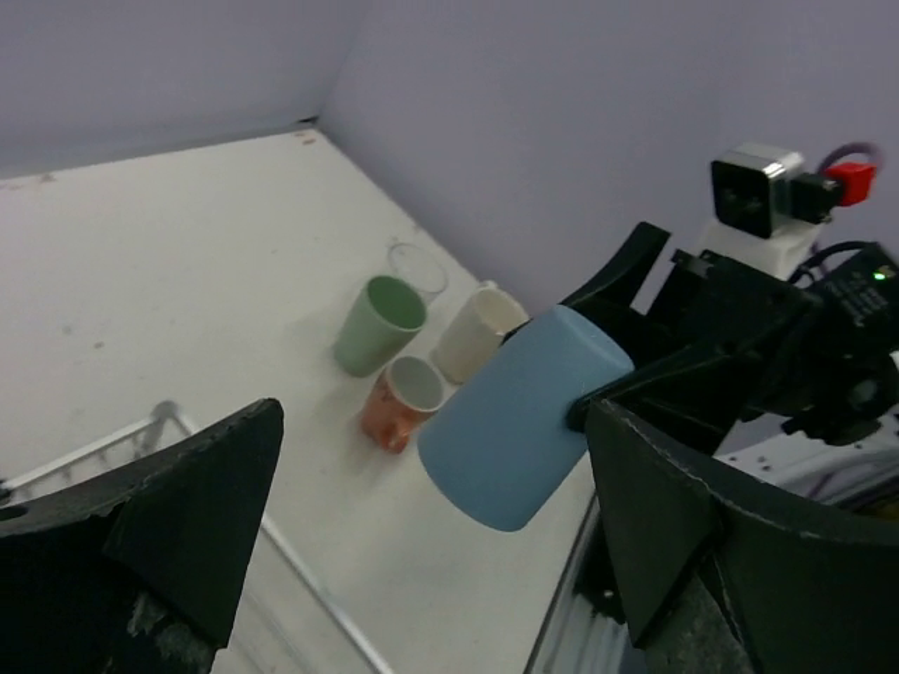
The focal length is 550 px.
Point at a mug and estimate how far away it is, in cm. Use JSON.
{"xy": [492, 312], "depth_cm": 70.6}
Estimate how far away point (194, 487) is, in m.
0.10
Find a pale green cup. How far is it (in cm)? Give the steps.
Position in the image: (370, 340)
Opposite edges: (337, 362), (412, 288)
Apparent size = sqrt((412 - 337)^2 + (362 - 288)^2) = 105 px
Real size: about 11.9 cm
Distance = focal length * real size / apparent size = 550 * 11.9 / 105 = 62.3 cm
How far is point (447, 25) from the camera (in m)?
0.81
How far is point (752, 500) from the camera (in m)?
0.08
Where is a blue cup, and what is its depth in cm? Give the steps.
Position in the image: (497, 450)
Opposite edges: (451, 501), (604, 333)
Apparent size = sqrt((604 - 451)^2 + (501 - 333)^2) = 227 px
Real size: about 11.4 cm
Distance = focal length * real size / apparent size = 550 * 11.4 / 227 = 27.6 cm
